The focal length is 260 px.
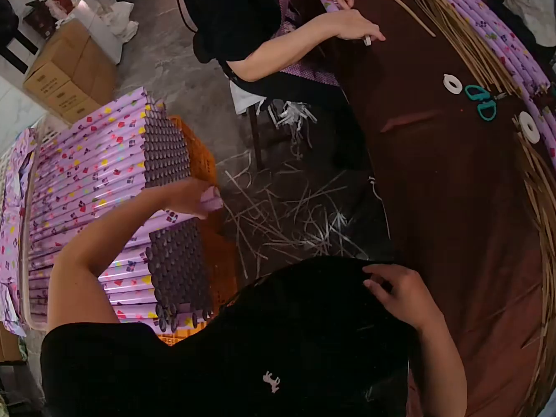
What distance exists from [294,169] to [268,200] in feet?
0.653

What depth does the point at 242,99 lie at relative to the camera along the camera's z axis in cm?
82.9

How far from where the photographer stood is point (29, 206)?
0.413 m

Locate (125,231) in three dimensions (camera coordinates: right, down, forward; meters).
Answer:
(-0.221, 0.037, 0.326)

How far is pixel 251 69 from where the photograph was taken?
0.486 metres

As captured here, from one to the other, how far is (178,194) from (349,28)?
47.6cm

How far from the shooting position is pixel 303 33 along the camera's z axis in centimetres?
43.1

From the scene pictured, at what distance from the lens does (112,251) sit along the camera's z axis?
0.303 metres

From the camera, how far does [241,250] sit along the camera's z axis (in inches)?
46.20

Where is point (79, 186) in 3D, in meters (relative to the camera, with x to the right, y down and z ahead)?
(-0.562, -0.056, 0.567)

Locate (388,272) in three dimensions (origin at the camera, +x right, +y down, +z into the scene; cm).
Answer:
(16.8, 9.5, 34.8)

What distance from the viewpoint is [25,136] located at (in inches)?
17.57

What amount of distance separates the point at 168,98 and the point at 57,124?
107.7cm

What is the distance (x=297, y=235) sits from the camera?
115.4 centimetres

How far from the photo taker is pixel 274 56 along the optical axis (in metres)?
0.460
